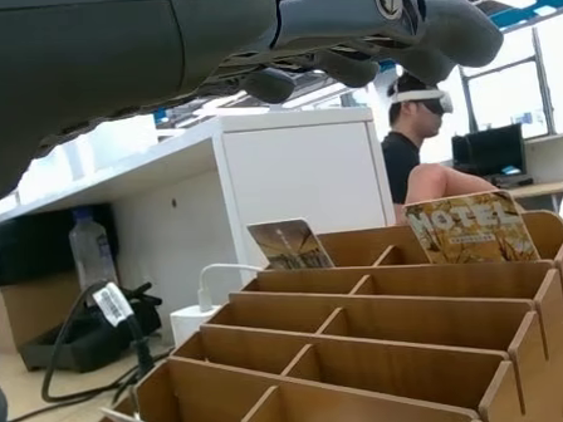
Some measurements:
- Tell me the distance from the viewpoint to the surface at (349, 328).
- ~25.7 cm
